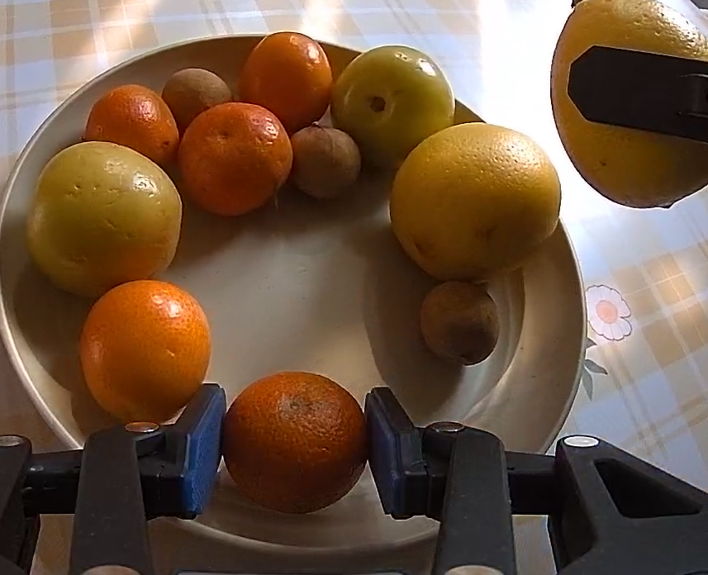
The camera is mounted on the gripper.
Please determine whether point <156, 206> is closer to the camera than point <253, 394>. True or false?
False
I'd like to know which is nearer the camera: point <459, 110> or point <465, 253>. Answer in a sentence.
Comparing how far point <459, 110> and point <465, 253> are from the camera, the nearer is point <465, 253>.
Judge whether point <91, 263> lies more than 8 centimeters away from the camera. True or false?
True
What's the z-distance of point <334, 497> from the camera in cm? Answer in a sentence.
The camera's distance to point <334, 497> comes out to 13.2 centimeters.
